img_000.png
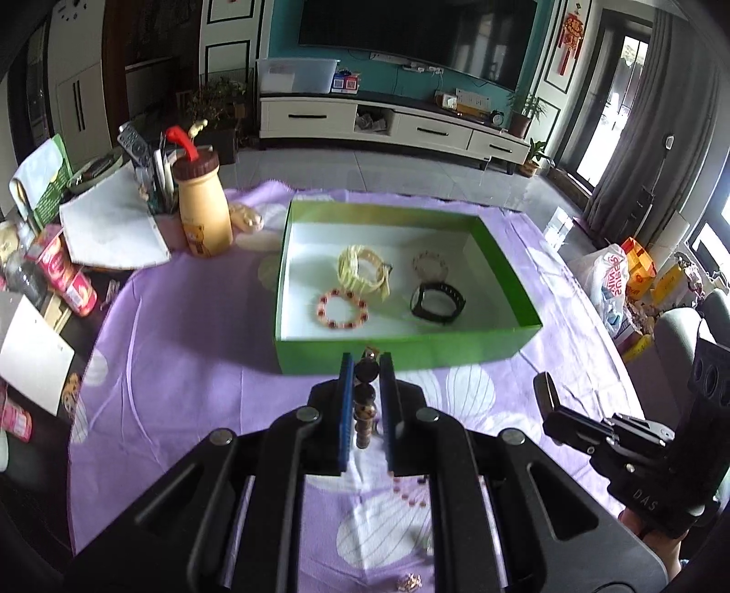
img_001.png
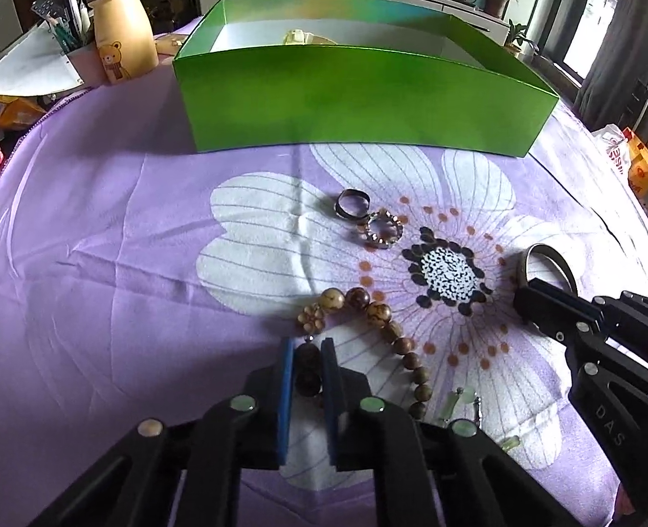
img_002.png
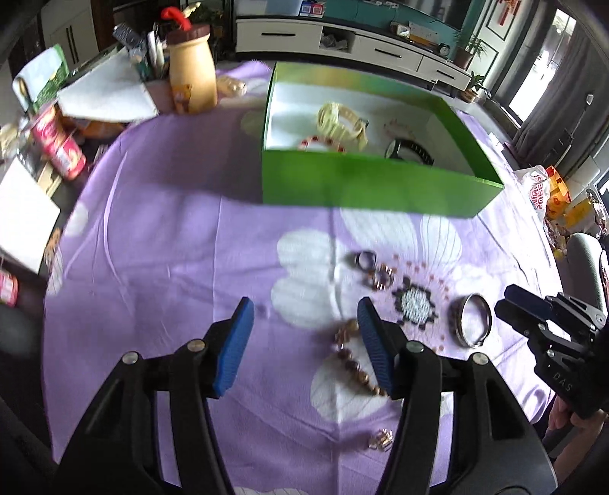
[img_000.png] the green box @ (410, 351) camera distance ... 25.0 centimetres
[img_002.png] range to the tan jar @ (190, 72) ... 22.9 centimetres
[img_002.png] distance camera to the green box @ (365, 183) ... 19.9 centimetres
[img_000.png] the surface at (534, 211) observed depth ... 170.0 centimetres
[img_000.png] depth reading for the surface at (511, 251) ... 47.8 centimetres
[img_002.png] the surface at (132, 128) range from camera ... 26.2 centimetres
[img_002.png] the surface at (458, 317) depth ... 19.4 centimetres
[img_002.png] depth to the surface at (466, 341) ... 18.0 centimetres
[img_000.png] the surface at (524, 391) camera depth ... 28.8 centimetres
